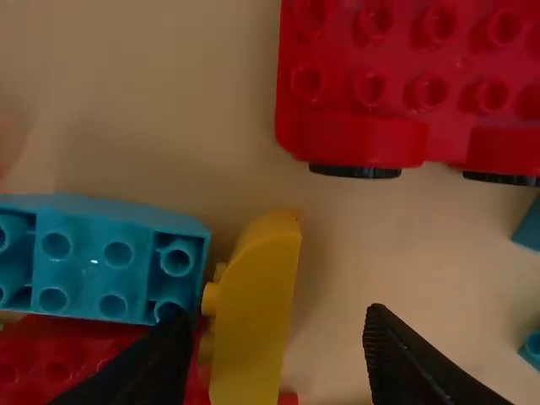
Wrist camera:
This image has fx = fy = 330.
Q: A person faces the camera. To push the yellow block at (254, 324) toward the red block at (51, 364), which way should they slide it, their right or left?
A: right
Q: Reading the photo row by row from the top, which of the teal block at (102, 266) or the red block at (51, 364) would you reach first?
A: the teal block
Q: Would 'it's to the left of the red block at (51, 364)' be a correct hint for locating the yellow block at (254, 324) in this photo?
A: no
